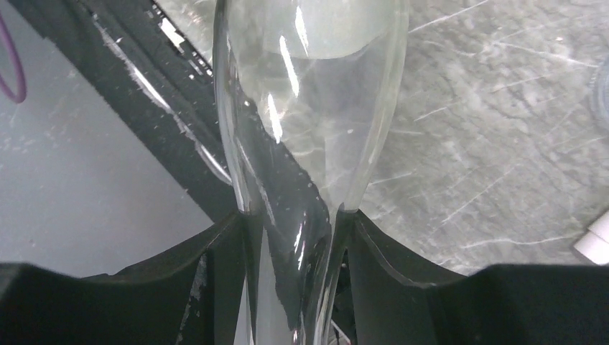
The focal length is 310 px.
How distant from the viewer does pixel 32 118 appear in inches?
14.64

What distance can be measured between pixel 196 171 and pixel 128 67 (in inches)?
5.21

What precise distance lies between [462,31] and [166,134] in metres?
0.313

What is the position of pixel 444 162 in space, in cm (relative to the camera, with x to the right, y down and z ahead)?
(13.0, -0.8, 30.0)

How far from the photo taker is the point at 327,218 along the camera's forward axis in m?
0.135

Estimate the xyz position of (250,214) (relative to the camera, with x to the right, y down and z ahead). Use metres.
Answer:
(-0.026, 0.019, 0.137)

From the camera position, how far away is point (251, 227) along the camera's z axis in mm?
137

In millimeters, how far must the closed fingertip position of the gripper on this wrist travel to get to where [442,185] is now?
207

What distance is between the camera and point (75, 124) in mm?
363

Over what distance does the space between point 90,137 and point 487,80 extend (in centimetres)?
42.8

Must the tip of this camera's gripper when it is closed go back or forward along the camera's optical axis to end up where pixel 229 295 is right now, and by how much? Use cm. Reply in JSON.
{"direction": "back", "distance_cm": 4.5}

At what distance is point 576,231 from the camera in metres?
0.293

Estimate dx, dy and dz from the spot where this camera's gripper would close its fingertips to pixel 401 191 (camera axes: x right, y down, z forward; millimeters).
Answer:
(98, 2, 165)

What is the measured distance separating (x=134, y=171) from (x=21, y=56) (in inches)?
7.19

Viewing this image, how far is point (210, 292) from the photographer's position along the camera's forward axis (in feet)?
0.280

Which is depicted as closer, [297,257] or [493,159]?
[297,257]

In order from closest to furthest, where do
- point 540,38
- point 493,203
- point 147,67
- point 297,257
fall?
1. point 297,257
2. point 540,38
3. point 493,203
4. point 147,67

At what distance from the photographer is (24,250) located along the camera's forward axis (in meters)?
0.427

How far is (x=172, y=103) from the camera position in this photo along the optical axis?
1.096 ft

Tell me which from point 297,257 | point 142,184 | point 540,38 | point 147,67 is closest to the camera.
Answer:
point 297,257

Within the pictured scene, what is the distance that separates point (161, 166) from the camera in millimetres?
354

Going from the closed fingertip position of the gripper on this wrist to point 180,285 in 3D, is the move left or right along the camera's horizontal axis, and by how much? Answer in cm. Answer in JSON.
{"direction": "left", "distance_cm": 2.2}

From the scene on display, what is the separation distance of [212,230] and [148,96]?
29.0 centimetres

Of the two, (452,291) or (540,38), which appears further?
(540,38)

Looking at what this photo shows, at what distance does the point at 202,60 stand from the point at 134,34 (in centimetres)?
7.9

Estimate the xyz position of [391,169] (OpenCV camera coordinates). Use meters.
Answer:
(0.081, -0.002, 0.311)

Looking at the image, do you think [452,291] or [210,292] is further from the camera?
[210,292]
